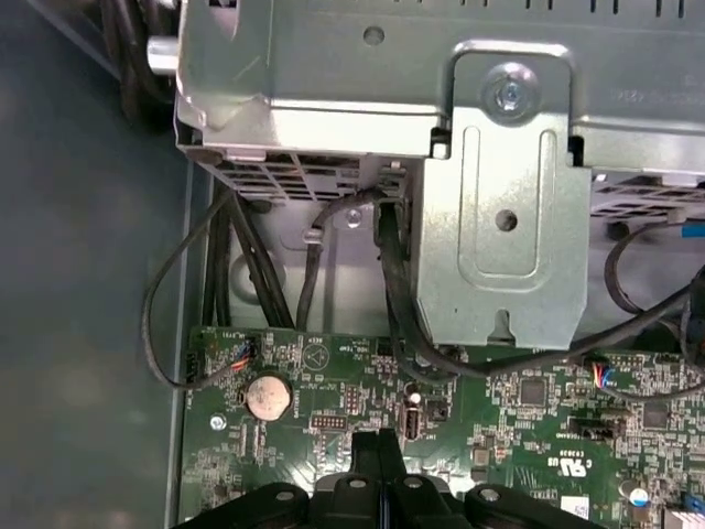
Query: At what distance from the camera does the drive cage @ (495,220) appear? Give it in millimeters.
Result: 124mm.
Query: ok so the spot at pixel (184,259) and the spot at pixel (55,162), which one is further away from the camera in this shot
Result: The spot at pixel (184,259).
Query: Let me know the depth of the spot at pixel (119,148). Give it in millimeters.
Result: 141mm.
Query: Please give distance of the drive cage @ (495,220) from the spot at pixel (627,287). Give it in millimeters.
Result: 138mm.
